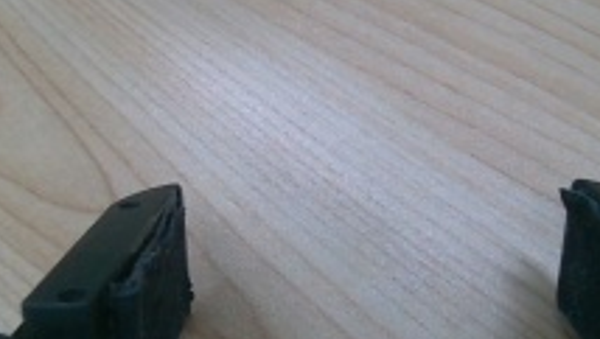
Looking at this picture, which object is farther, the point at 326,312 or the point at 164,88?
the point at 164,88

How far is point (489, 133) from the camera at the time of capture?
0.12 m

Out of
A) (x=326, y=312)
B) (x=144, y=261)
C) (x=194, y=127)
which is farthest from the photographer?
(x=194, y=127)

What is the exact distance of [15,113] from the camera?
13.0 cm

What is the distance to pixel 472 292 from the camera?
4.13 inches

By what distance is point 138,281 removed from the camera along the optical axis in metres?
0.07

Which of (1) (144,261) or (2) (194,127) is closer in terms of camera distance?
(1) (144,261)

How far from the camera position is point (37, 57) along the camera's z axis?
0.452 feet

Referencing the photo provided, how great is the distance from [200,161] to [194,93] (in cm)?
1.7

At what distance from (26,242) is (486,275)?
0.08m

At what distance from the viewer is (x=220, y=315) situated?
10.5 cm

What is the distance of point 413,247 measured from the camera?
110mm

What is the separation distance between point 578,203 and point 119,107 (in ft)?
0.30

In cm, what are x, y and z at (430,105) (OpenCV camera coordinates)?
(2.7, -1.3, 12.7)

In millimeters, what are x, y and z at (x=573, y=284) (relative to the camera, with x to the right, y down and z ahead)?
(41, 17, 90)

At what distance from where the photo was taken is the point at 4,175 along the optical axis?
121 mm

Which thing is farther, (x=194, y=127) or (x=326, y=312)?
(x=194, y=127)

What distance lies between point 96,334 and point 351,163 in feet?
0.22

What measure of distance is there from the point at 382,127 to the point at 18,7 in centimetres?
9.1

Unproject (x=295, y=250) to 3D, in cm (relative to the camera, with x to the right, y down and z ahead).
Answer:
(-0.1, 1.5, 11.0)

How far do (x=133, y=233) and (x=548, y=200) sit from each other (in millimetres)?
78

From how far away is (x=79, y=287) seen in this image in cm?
6.5

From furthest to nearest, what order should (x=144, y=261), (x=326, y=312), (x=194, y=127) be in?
(x=194, y=127), (x=326, y=312), (x=144, y=261)
